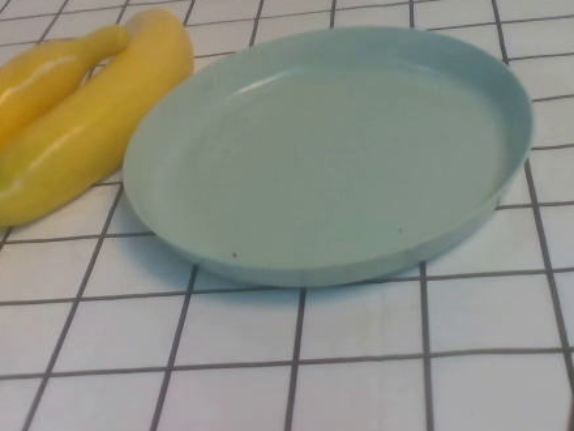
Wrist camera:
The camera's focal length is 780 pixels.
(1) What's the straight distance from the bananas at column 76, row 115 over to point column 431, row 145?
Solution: approximately 16.8 cm
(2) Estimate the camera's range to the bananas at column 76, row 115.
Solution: approximately 38.2 cm
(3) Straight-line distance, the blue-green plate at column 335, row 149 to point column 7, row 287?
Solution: approximately 16.1 cm
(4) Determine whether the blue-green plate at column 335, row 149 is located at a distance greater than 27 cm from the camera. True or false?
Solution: true
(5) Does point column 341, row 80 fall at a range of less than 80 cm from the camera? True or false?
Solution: true
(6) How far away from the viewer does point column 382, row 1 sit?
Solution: approximately 49.4 cm
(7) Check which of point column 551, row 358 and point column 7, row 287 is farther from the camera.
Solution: point column 7, row 287
